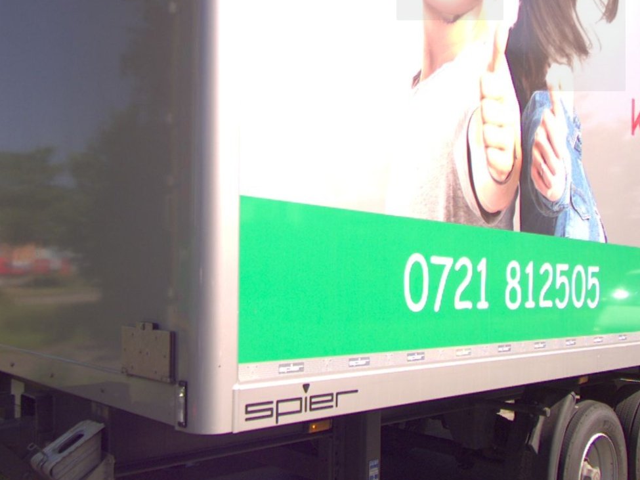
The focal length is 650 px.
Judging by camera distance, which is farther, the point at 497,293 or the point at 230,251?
the point at 497,293

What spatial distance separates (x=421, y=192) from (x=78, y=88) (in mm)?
1428

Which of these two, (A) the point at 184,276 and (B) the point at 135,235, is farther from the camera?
(B) the point at 135,235

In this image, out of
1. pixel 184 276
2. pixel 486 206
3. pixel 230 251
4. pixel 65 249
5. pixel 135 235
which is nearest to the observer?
pixel 230 251

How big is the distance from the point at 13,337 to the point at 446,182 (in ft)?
6.97

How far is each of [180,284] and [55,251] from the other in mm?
954

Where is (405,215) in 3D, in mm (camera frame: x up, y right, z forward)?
(86, 312, 2479)

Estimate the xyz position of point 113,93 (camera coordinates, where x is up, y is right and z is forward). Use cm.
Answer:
(52, -76, 237)

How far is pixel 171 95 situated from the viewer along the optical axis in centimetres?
209

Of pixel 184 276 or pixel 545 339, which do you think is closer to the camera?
pixel 184 276

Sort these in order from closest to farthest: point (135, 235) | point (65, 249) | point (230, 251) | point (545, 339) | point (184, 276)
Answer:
point (230, 251), point (184, 276), point (135, 235), point (65, 249), point (545, 339)

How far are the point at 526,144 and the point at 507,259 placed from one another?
516mm

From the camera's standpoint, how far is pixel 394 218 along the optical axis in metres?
2.42

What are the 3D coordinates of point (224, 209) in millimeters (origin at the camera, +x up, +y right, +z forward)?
(87, -289, 1952)

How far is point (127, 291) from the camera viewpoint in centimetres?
224

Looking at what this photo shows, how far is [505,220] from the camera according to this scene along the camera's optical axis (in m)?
2.96

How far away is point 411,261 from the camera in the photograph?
2.49m

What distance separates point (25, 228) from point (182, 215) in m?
1.35

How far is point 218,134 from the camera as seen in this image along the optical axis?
1930 mm

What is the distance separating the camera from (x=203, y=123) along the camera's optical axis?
2.02 meters

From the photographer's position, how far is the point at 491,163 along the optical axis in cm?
292

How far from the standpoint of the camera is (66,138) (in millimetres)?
2653

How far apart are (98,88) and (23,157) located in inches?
31.2
